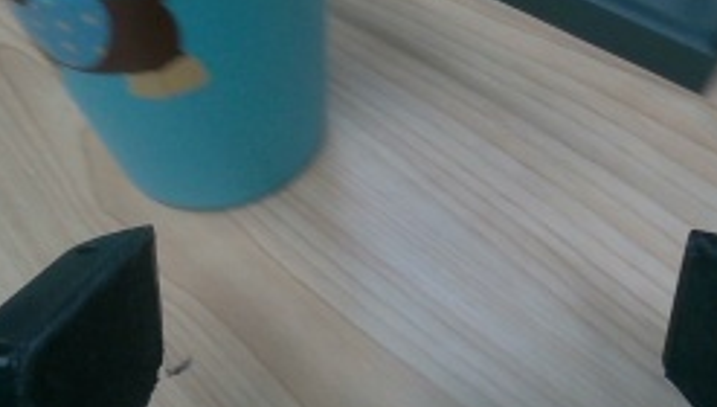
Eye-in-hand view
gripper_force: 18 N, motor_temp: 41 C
Question: delta depth the spot at pixel (454,15) vs the spot at pixel (314,85)? Reply in plain English.
Answer: About 5.4 cm.

Question: Estimate depth: the blue cup at (158,30). Reply in plain English.
Answer: It's about 11.5 cm away.

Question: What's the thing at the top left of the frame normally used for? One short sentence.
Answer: It looks like a cup, which is normally used for holding drinks.

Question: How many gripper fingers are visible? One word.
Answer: Two

Question: How far back from the lens is the spot at pixel (628,74)? Reply in plain English.
Answer: About 18.5 cm from the camera.

Question: Check whether the distance from the camera to the spot at pixel (637,53) is below 9.1 cm.
Answer: no

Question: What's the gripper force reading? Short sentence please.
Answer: The gripper force is 18 N.

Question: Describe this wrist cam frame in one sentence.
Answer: A teal cup with a brown and blue cartoon design stands on a light wood-grain surface, with dark gripper fingers at the lower left and right edges.

